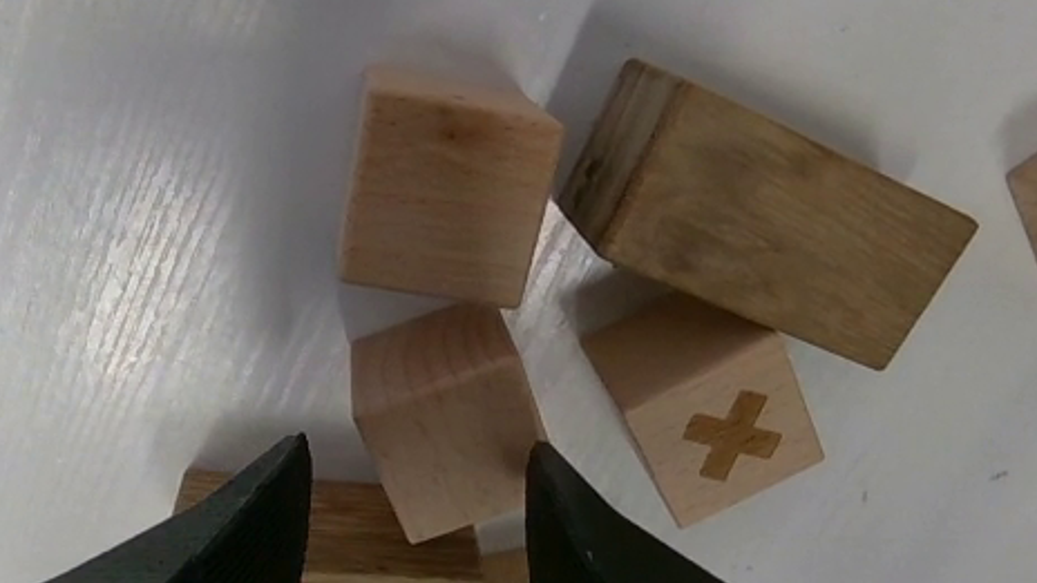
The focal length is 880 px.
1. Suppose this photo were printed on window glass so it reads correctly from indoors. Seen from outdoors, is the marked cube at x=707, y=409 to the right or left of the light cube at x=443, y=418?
left
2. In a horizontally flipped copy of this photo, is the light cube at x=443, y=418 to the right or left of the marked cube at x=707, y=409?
right
